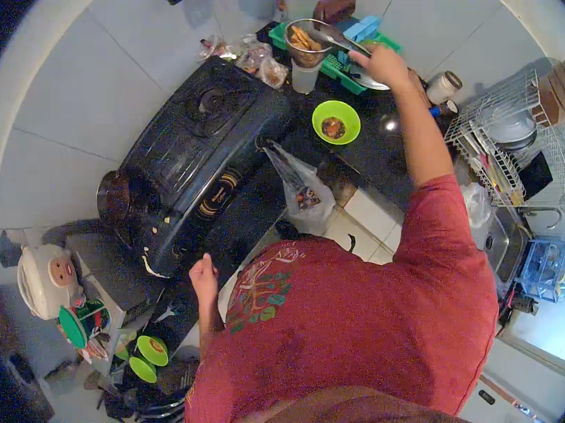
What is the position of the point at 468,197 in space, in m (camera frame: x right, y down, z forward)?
(0.693, -0.051, 0.593)

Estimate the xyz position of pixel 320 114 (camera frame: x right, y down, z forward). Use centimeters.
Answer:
(12.0, -32.3, 66.1)

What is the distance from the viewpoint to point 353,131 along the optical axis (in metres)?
0.656

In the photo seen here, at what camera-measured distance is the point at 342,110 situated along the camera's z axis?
65.2cm

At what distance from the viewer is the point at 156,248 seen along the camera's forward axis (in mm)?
581

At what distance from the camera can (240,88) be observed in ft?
2.021

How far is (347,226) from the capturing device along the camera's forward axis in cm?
153.6

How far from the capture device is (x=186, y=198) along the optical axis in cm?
58.4

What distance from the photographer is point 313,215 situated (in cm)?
72.6

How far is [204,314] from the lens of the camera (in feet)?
1.454

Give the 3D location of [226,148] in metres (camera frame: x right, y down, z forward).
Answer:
(-0.165, -0.183, 0.600)

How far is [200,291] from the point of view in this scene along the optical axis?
1.508 ft
